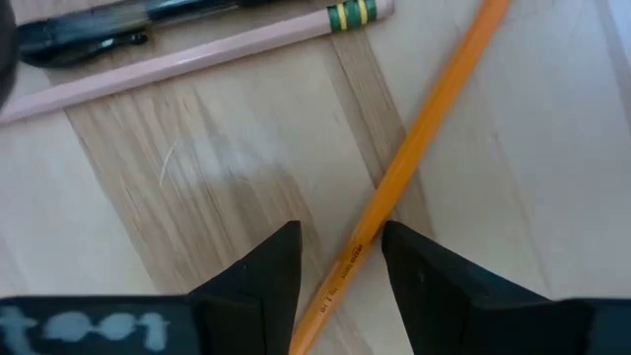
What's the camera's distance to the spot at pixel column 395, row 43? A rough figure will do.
10 centimetres
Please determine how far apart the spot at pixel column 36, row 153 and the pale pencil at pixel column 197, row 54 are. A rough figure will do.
7 centimetres
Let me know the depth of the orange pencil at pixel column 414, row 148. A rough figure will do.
10 centimetres
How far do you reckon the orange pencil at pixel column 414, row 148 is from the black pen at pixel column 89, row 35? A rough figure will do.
11 centimetres
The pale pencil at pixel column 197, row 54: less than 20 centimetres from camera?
Yes
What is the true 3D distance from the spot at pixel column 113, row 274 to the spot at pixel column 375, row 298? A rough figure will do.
9 centimetres
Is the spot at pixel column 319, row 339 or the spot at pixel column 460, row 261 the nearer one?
The spot at pixel column 460, row 261
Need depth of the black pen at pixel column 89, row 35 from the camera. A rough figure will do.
10 centimetres
